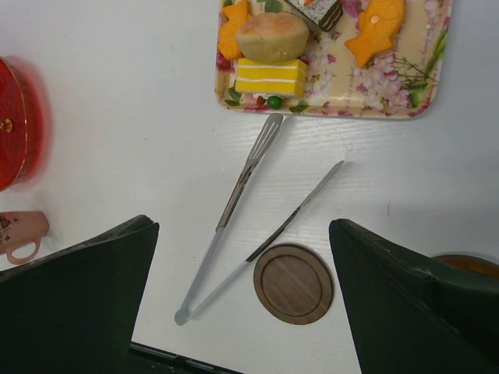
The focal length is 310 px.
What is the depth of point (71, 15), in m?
0.45
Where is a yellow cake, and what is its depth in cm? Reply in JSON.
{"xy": [281, 79], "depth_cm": 28.8}
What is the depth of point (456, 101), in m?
0.25
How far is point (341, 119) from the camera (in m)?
0.30
